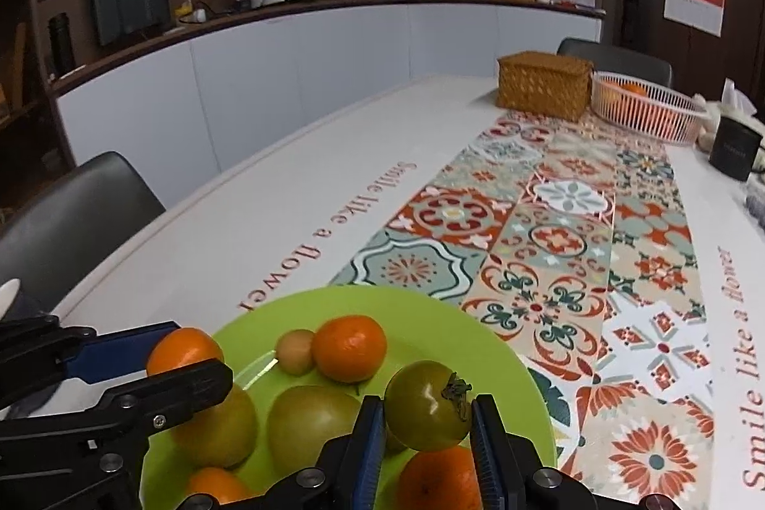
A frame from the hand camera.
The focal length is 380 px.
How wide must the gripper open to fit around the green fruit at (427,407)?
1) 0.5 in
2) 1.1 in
2
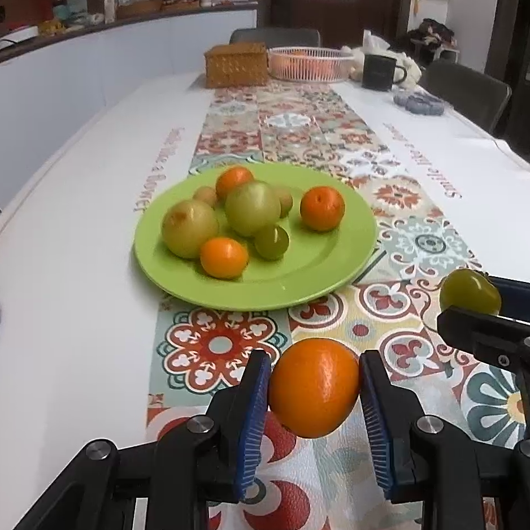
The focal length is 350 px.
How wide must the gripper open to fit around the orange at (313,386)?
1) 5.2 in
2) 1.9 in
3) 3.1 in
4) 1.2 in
4
